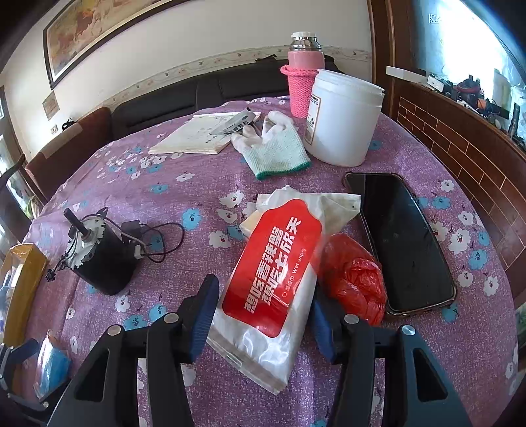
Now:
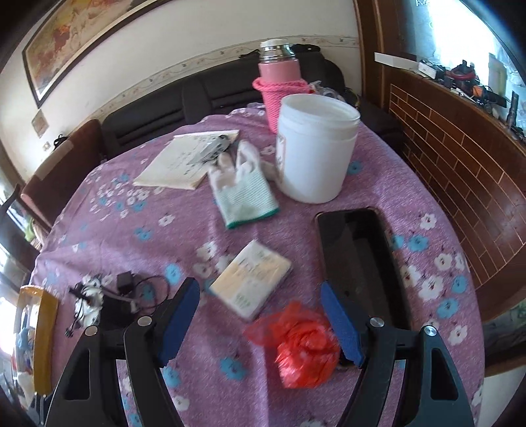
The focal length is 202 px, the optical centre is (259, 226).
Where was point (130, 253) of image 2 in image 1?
[141, 202]
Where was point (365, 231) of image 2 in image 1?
[392, 190]
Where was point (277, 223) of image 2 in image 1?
[307, 178]
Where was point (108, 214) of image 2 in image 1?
[118, 178]
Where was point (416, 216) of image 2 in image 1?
[436, 181]
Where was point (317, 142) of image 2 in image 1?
[350, 102]
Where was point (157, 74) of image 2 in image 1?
[173, 69]
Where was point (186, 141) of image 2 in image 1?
[207, 119]
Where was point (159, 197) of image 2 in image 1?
[178, 161]
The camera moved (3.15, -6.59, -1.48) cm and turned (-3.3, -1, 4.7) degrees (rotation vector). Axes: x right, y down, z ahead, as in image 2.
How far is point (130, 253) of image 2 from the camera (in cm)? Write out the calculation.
Match in image 1: (141, 202)
Lens distortion: too large to triangulate
Depth by eye ≈ 24.6 cm
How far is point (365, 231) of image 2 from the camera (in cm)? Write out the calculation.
Match in image 1: (392, 190)
Lens distortion: too large to triangulate
Depth by eye ≈ 19.0 cm
